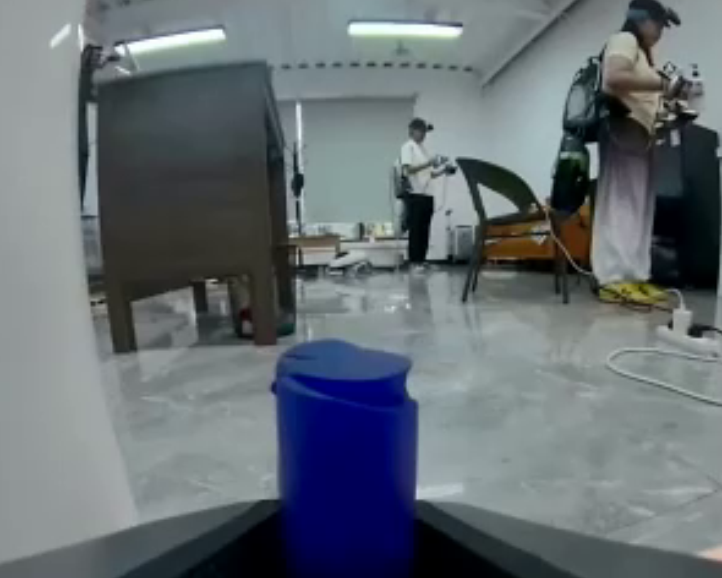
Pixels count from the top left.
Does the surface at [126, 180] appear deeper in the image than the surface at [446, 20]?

no

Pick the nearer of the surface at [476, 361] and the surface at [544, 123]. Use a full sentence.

Of the surface at [544, 123] and the surface at [476, 361], the one nearer the lens is the surface at [476, 361].

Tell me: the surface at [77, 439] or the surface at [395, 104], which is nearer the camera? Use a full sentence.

Between the surface at [77, 439] and the surface at [395, 104], the one more in the foreground is the surface at [77, 439].

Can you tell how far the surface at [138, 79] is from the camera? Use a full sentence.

From the viewpoint of this photo, the surface at [138, 79] is 834 millimeters away.

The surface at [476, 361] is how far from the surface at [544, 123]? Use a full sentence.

The direct distance between the surface at [544, 123] and the surface at [476, 361] works out to 4261 millimeters.

